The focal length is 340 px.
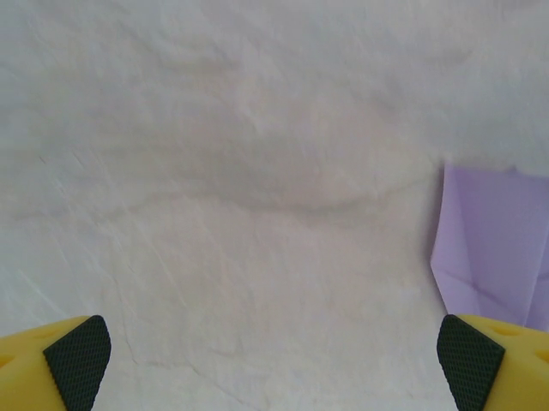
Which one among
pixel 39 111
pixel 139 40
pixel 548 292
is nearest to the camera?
pixel 39 111

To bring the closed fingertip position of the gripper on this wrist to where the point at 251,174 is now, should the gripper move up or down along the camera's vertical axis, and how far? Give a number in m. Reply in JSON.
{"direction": "up", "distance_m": 0.060}

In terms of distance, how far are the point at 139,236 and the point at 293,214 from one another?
115 millimetres

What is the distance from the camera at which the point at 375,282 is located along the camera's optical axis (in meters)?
0.264

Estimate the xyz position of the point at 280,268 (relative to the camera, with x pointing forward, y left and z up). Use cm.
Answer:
(25.2, -0.8, -4.6)

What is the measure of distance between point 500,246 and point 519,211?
42 millimetres

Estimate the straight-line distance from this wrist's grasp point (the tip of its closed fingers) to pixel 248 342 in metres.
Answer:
0.156

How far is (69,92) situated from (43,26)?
58 mm

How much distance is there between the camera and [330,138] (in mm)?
284

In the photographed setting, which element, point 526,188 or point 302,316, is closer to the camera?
point 302,316

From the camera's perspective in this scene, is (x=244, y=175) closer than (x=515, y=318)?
Yes

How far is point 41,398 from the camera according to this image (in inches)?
2.68

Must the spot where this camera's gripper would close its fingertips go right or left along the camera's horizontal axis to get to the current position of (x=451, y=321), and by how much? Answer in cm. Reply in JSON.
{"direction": "right", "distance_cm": 4.7}

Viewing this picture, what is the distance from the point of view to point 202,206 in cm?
25.0

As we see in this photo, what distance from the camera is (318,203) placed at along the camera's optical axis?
10.59 inches

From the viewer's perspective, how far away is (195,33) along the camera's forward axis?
27.9 centimetres

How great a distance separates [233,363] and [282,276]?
6.9 cm

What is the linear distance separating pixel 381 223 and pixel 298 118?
111 millimetres

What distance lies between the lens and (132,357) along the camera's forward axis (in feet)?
0.719

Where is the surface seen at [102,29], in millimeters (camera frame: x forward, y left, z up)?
(264, 132, 140)

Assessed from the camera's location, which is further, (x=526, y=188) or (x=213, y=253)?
(x=526, y=188)

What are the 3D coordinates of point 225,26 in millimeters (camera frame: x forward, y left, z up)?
(287, 38, 155)

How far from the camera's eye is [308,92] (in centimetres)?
28.9

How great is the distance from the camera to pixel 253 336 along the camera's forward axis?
0.779 ft

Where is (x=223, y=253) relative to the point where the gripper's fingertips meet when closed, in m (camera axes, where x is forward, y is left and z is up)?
(0.153, 0.034, 0.001)

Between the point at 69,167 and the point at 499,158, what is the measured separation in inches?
14.52

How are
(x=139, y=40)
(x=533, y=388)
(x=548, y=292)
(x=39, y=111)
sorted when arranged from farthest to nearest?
(x=548, y=292)
(x=139, y=40)
(x=39, y=111)
(x=533, y=388)
